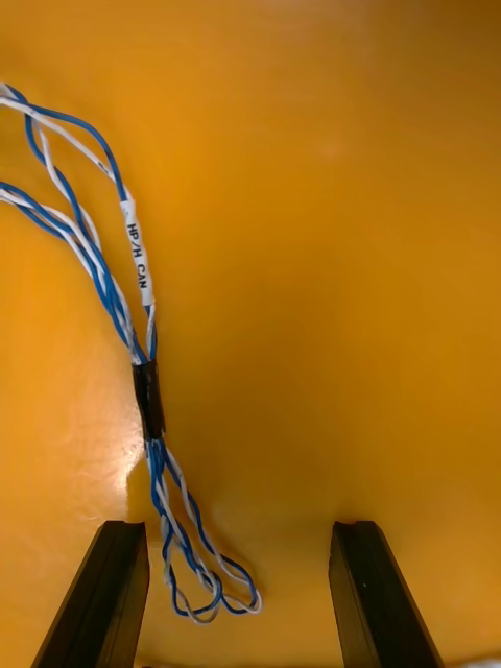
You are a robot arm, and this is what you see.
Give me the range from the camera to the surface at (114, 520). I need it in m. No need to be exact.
0.11
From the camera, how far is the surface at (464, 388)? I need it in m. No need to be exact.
0.09
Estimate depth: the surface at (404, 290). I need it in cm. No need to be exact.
8
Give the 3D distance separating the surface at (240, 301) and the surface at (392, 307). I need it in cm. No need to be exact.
3
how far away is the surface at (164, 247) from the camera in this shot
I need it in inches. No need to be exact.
3
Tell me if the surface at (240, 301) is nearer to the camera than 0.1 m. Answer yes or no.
yes
